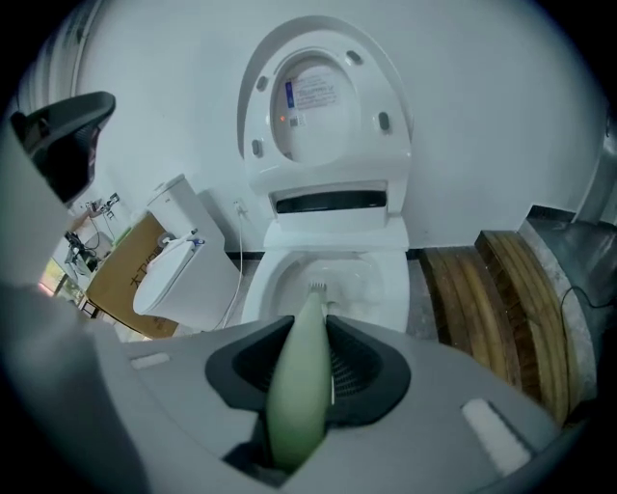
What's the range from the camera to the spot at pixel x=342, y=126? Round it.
31 centimeters

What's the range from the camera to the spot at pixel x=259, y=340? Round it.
7 centimeters

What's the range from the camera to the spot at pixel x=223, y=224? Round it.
82 centimeters

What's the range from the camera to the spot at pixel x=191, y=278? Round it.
55 centimeters

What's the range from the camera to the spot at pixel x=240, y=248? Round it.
95 centimeters

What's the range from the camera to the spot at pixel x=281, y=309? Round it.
42 centimeters

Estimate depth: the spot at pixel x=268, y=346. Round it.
7 centimeters

